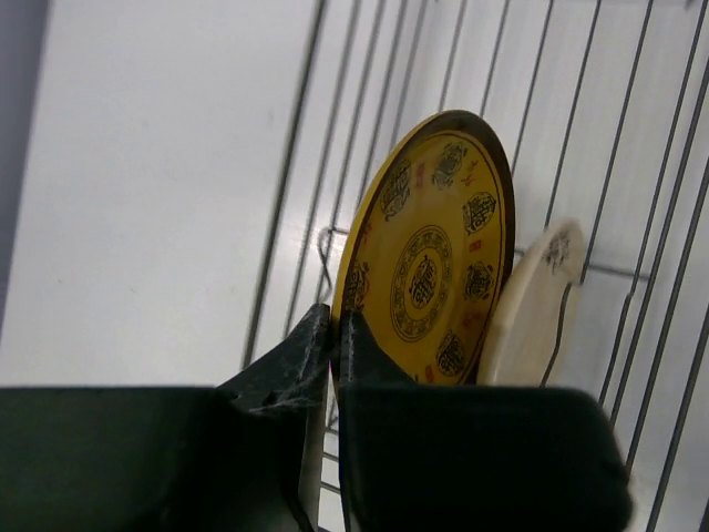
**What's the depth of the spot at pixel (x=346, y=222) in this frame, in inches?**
The spot at pixel (x=346, y=222) sits about 14 inches away.

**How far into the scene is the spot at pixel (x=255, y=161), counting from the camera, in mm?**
Estimated at 395 millimetres.

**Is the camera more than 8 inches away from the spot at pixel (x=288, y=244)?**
yes

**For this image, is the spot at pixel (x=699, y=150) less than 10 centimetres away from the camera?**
no

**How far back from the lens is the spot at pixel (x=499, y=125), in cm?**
33 centimetres, roughly.

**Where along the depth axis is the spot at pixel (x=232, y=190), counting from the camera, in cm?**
The camera is 40 centimetres from the spot at pixel (x=232, y=190).

